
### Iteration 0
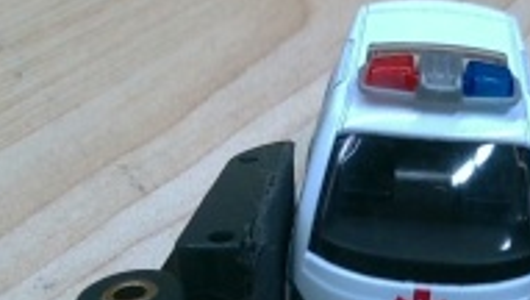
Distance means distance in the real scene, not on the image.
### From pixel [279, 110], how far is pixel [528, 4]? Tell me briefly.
Looks like 7.1 centimeters.

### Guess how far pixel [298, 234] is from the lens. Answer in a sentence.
It's 8.7 centimeters away.

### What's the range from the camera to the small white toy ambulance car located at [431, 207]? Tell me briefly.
Roughly 8.2 centimeters.


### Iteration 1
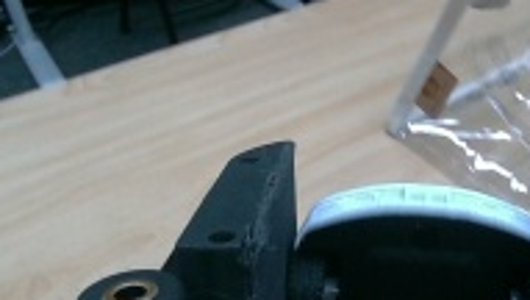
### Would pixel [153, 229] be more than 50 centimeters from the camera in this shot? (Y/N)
N

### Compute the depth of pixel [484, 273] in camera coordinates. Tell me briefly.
9.2 centimeters from the camera.


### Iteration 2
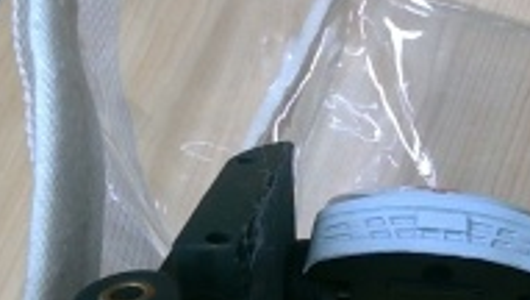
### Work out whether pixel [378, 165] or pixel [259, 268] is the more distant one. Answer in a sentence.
Pixel [378, 165] is the more distant one.

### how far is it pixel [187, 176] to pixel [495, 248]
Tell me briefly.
Estimated: 22.1 centimeters.


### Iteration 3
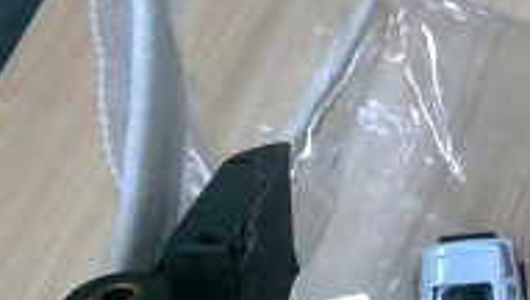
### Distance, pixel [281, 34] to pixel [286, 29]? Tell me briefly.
Just about 0.4 centimeters.

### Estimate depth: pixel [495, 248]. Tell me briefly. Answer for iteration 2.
Depth: 8.8 centimeters.

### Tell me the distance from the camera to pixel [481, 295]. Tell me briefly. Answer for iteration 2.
Maybe 8.9 centimeters.

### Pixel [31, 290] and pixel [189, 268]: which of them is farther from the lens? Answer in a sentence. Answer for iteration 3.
Pixel [31, 290] is farther.

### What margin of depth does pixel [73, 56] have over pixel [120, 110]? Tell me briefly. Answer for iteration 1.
144.4 centimeters, approximately.

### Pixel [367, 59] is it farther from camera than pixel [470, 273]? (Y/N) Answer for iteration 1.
Y

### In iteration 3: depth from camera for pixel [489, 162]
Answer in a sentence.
The camera is 24.6 centimeters from pixel [489, 162].

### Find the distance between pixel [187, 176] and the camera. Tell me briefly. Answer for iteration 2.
29.8 centimeters from the camera.

